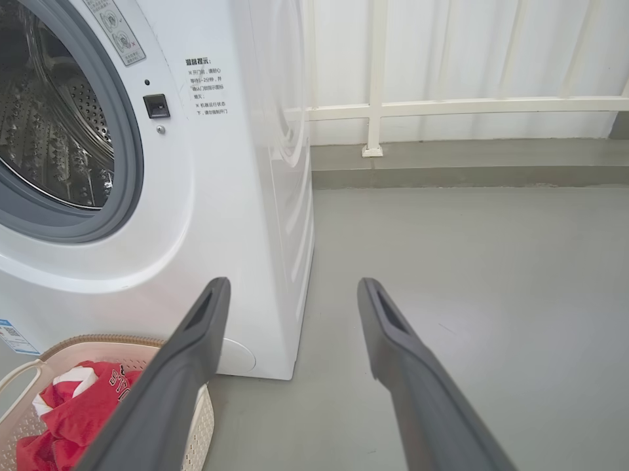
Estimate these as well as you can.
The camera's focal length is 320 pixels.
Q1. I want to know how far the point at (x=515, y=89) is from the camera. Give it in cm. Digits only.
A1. 120.8

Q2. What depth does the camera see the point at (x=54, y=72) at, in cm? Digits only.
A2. 65.6

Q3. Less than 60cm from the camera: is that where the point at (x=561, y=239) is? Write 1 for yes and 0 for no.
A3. 0

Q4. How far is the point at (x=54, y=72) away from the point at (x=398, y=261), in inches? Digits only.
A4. 36.1

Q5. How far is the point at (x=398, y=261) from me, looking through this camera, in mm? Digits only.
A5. 871

